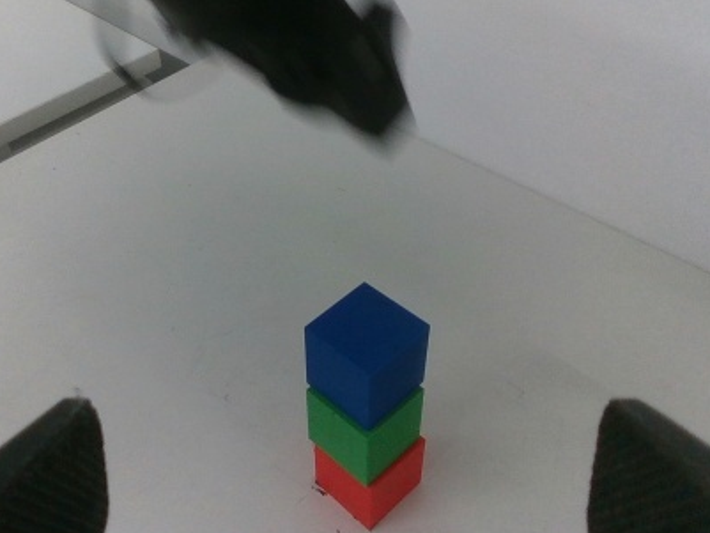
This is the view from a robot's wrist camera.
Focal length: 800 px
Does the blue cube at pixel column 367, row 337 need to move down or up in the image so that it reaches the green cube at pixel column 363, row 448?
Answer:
Down.
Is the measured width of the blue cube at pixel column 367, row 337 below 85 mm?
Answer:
Yes.
